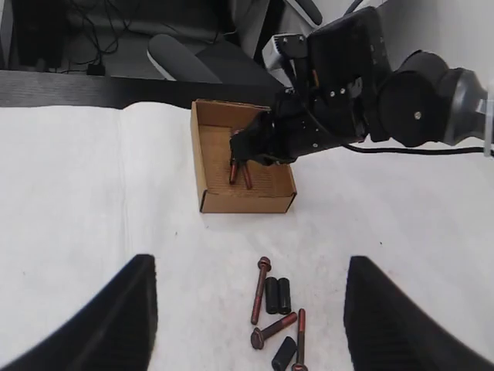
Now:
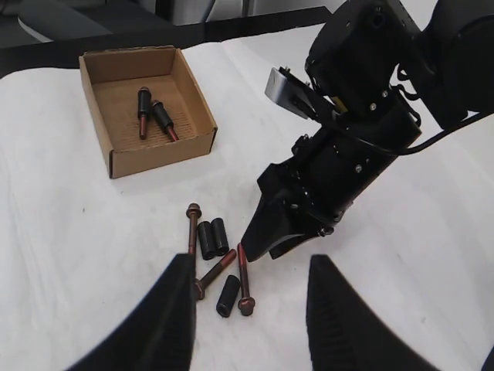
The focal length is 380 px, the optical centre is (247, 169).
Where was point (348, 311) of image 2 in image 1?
on the gripper
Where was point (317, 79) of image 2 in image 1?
moved
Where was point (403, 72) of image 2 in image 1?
moved
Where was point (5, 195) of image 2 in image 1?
[122, 205]
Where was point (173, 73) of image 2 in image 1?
hidden
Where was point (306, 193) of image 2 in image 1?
moved
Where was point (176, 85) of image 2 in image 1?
hidden
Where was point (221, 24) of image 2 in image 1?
hidden
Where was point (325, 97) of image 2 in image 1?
moved
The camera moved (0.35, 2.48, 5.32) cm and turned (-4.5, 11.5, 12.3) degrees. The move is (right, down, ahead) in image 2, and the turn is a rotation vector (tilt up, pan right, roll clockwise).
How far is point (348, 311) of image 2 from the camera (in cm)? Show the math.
Same point in image 1: it moves with the camera, so can't triangulate
Depth by eye: about 8.8 cm
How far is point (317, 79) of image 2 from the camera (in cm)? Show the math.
Same point in image 1: it moved, so can't triangulate
Depth by eye: about 28.3 cm
